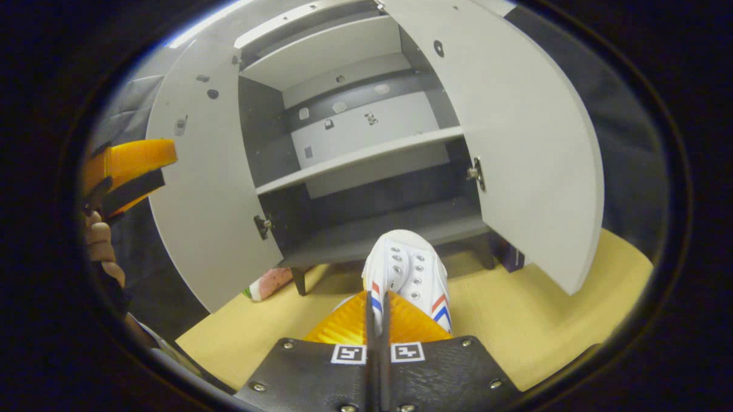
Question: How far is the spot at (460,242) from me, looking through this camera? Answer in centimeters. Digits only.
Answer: 52.0

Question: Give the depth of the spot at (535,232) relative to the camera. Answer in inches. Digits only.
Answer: 6.2

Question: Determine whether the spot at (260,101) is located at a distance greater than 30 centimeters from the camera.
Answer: Yes.

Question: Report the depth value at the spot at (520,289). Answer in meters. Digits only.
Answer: 0.250

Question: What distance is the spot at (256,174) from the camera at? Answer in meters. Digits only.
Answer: 0.430

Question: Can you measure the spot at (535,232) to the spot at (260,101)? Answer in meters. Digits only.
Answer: 0.754

